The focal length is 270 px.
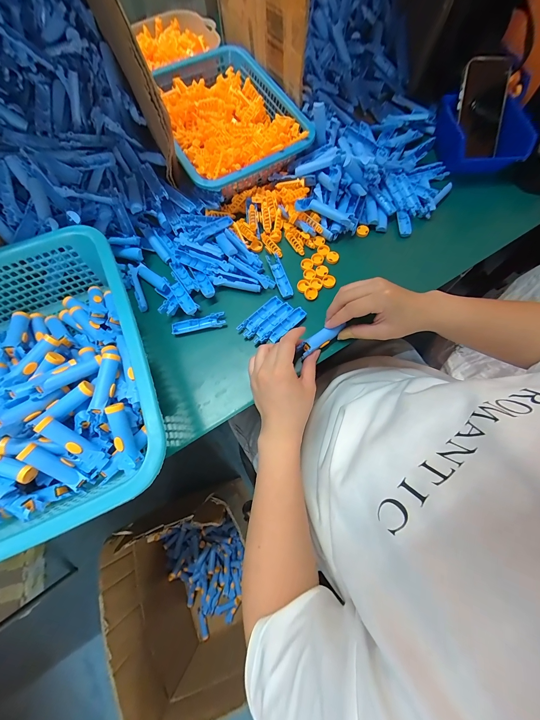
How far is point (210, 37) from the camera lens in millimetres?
518

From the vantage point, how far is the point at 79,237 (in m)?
0.353

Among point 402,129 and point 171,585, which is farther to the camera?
point 171,585

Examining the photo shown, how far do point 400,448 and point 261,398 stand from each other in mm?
160

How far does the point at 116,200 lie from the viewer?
1.283 feet

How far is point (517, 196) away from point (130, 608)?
1179mm

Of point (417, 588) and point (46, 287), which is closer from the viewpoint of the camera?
point (417, 588)

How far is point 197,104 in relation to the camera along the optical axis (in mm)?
449

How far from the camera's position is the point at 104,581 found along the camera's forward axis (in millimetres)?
609

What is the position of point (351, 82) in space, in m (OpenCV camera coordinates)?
(0.158, -0.536, 0.521)

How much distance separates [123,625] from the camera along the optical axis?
0.610 metres

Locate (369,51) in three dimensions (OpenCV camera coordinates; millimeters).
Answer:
(185, -574, 501)

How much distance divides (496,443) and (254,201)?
0.445 m

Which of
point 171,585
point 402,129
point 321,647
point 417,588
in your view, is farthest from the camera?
point 171,585

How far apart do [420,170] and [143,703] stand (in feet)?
3.811

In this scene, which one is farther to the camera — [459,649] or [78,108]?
[78,108]

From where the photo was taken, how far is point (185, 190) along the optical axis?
1.486 ft

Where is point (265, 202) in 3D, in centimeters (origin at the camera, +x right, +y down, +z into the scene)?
(-0.7, -25.7, 44.0)

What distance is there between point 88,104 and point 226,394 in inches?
19.58

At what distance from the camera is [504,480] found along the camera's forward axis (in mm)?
182

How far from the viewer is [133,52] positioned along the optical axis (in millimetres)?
286

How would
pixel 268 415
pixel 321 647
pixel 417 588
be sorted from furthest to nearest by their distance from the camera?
pixel 268 415, pixel 321 647, pixel 417 588

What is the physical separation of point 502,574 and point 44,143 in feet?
2.213
